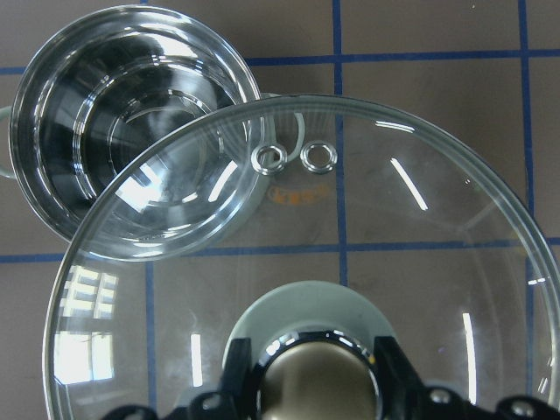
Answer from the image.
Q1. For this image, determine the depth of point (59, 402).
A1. That's 0.194 meters.

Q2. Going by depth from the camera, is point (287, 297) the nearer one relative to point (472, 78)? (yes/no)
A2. Yes.

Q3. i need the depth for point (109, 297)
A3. Around 0.213 meters.

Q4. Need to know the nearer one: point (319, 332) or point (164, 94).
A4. That would be point (319, 332).

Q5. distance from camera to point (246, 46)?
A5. That's 0.504 meters.

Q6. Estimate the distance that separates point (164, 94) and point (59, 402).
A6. About 0.348 meters, straight-line.

